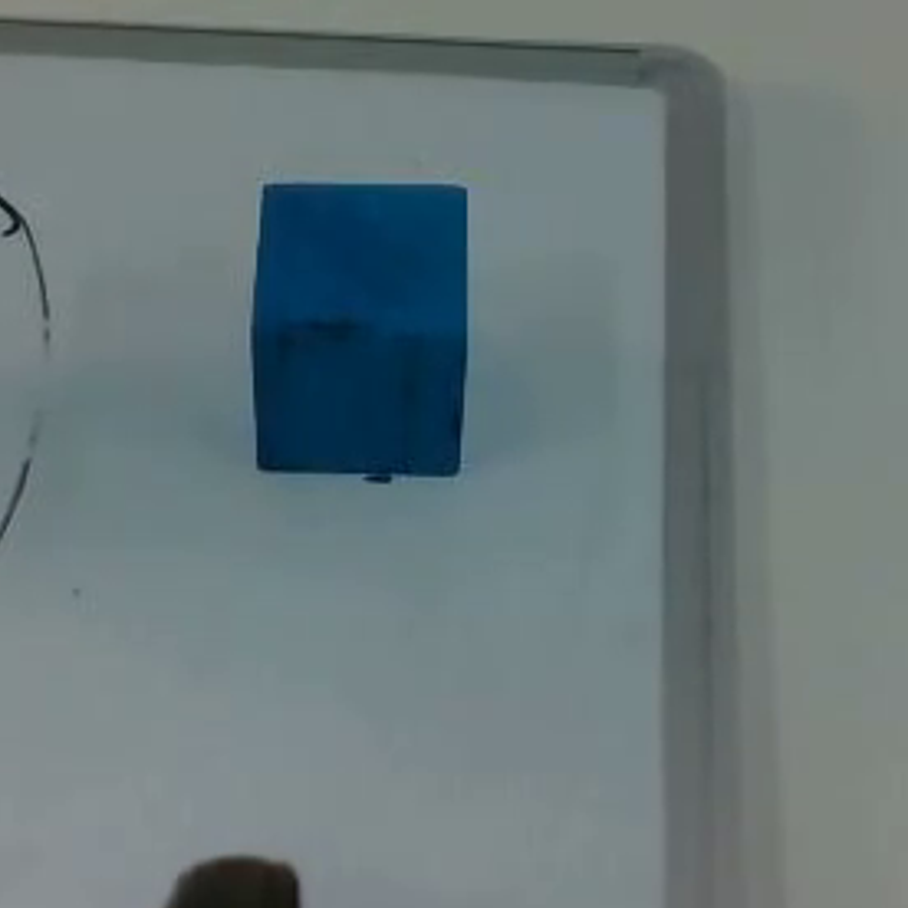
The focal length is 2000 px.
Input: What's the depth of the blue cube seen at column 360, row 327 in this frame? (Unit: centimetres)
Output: 44.5 cm
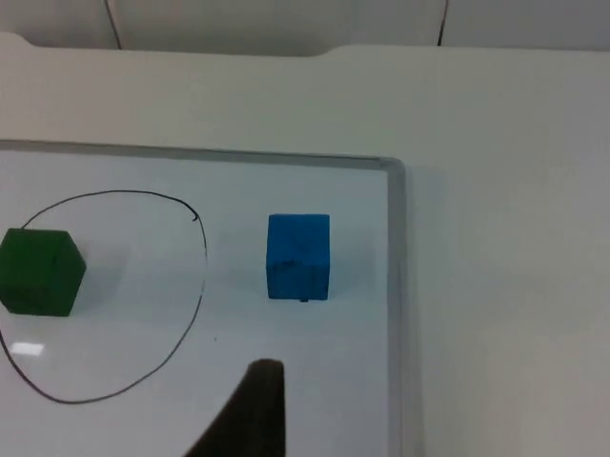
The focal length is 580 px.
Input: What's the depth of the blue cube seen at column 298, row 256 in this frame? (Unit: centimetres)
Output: 43.9 cm
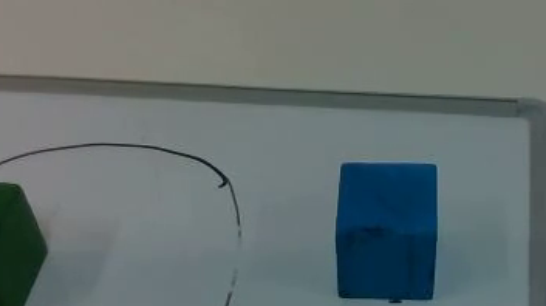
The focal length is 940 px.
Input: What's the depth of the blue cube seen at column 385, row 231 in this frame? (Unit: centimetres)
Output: 44.6 cm
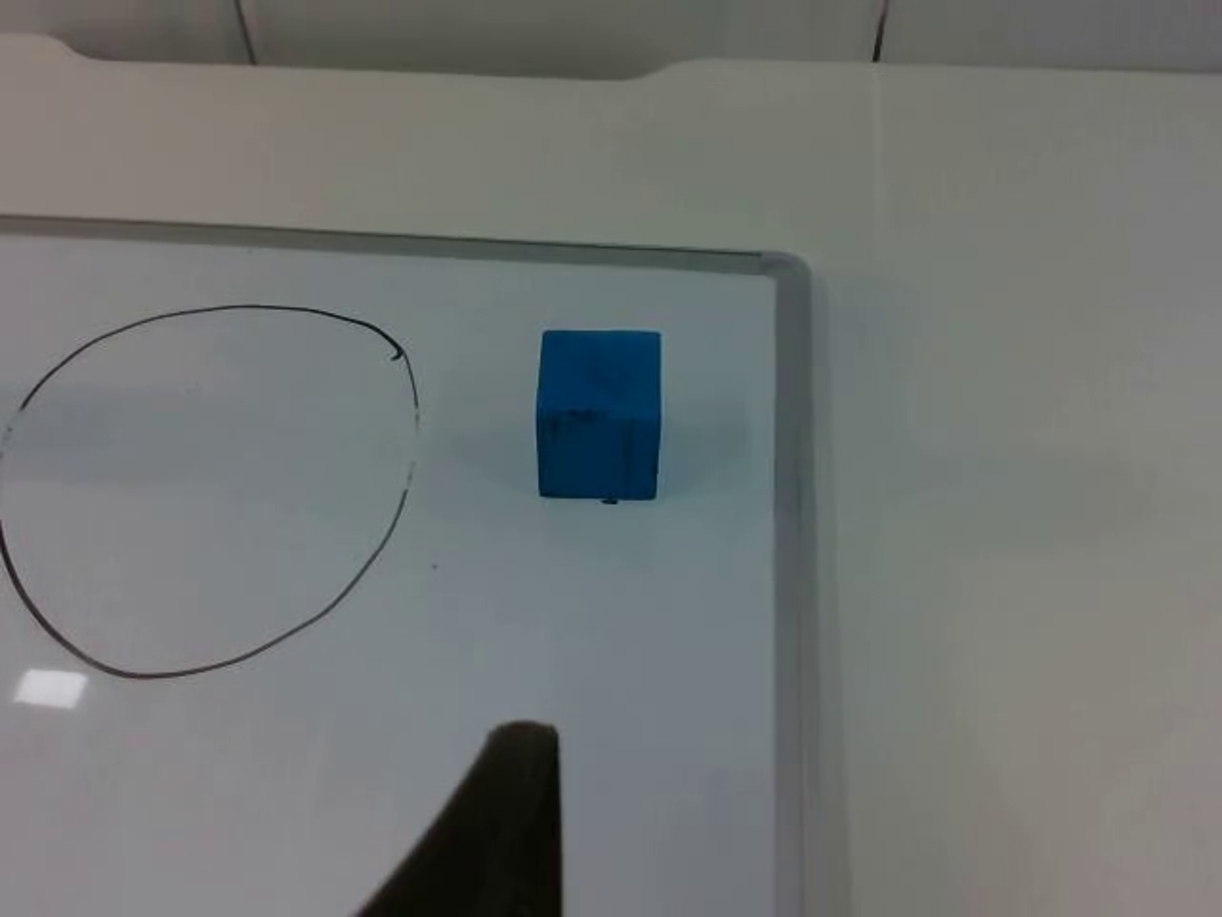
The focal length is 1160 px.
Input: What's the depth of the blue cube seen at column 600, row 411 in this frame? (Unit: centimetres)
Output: 44.6 cm
